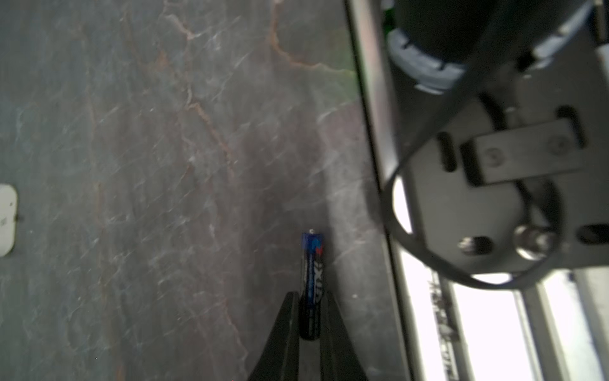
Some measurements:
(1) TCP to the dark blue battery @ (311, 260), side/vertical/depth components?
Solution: 0.002 metres to the right, 0.012 metres up and 0.014 metres forward
